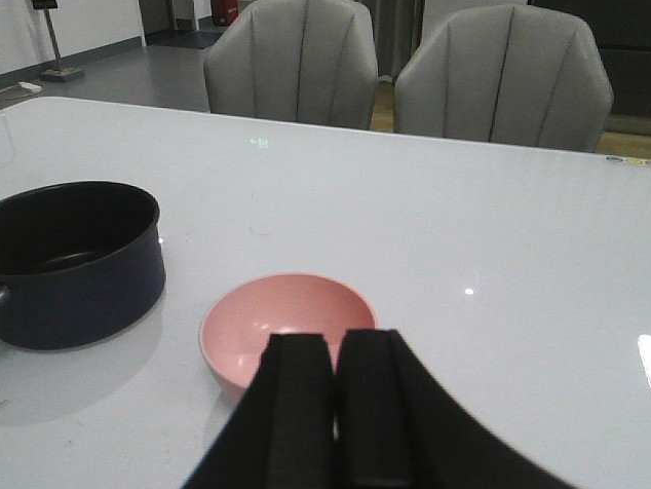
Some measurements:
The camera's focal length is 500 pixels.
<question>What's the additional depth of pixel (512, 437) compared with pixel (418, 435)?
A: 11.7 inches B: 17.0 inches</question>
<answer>A</answer>
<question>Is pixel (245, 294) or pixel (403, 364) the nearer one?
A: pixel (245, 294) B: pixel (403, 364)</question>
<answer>B</answer>
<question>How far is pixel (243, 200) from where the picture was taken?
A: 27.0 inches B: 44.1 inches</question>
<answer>A</answer>
